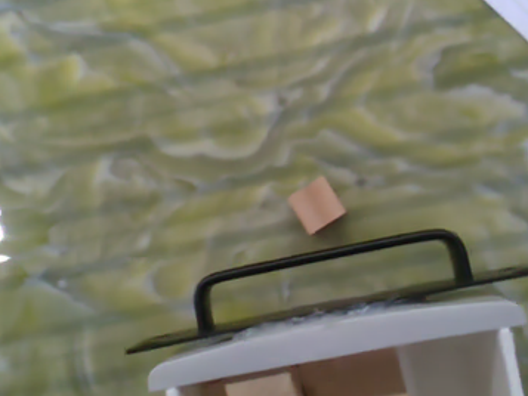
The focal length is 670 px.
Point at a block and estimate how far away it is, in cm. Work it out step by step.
Location: (315, 203)
Endpoints: (305, 187), (328, 224)
Size in the image = √((328 - 305)² + (224 - 187)²) = 44 px
Real size ≈ 2.9 cm
Depth = focal length × real size / size in the image = 670 × 2.9 / 44 = 44.2 cm
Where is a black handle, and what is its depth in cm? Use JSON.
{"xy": [437, 234], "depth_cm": 31.8}
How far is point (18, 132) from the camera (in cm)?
48.9
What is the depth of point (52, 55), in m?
0.49
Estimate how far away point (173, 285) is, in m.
0.48
